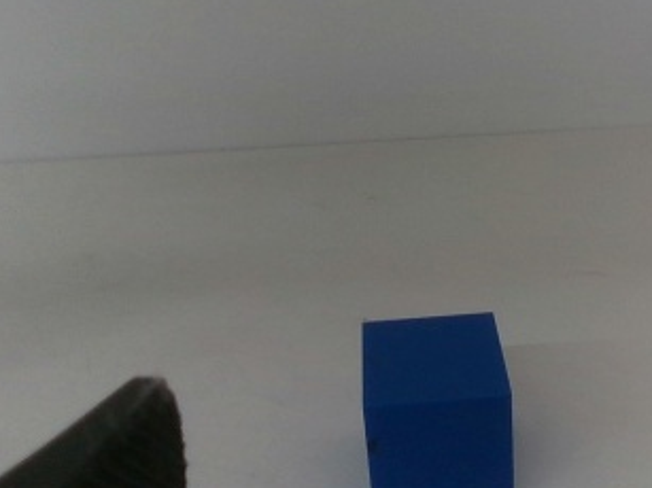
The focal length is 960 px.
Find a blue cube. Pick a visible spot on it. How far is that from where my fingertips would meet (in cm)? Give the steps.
Where the fingertips would meet: pixel (469, 450), depth ≈ 11.9 cm
Blue cube: pixel (436, 380), depth ≈ 32.3 cm
Ahead = object depth − fingertip depth = 32.3 − 11.9 = 20.4 cm
Right of the fingertips ≈ 0.1 cm
Down from the fingertips ≈ 3.2 cm
Distance = √(ahead² + right² + down²) = √(20.4² + 0.1² + 3.2²) = 20.6 cm
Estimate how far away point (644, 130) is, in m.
0.659
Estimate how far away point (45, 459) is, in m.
0.094
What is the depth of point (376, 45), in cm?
63.4
